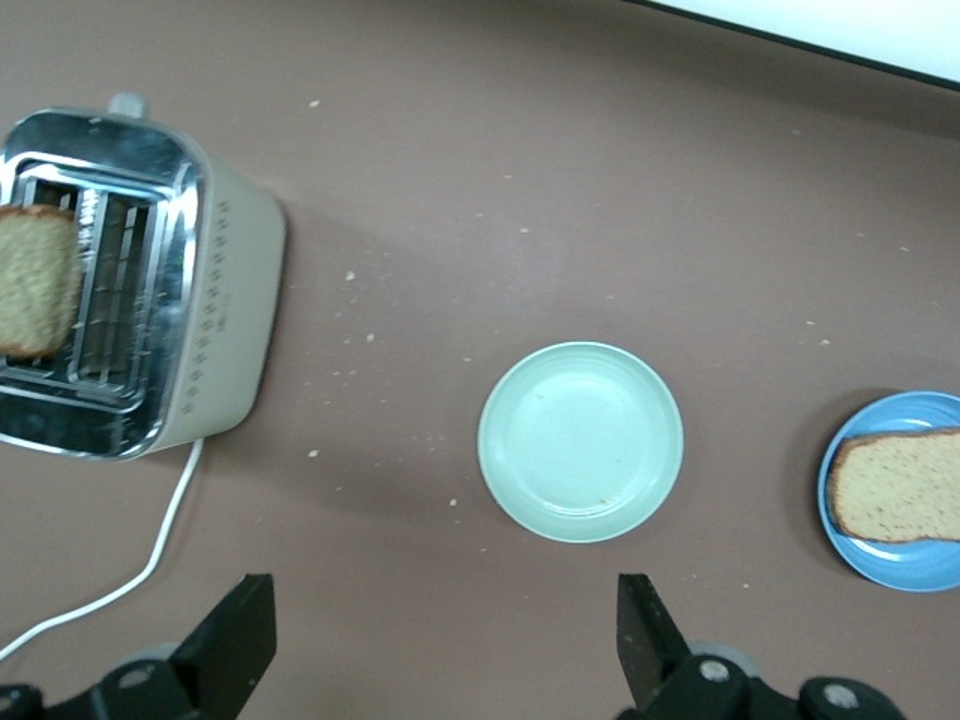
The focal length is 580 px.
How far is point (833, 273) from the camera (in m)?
0.585
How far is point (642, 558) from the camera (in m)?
0.595
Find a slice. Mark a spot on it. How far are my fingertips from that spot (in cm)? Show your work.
Where the fingertips would meet: pixel (448, 586), depth ≈ 16.4 cm
Slice: pixel (894, 480), depth ≈ 56.6 cm
Forward = object depth − fingertip depth = 56.6 − 16.4 = 40.2 cm
Right of the fingertips ≈ 41.3 cm
Down from the fingertips ≈ 5.0 cm
Straight-line distance = √(forward² + right² + down²) = √(40.2² + 41.3² + 5.0²) = 57.9 cm
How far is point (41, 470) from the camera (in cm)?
60.0
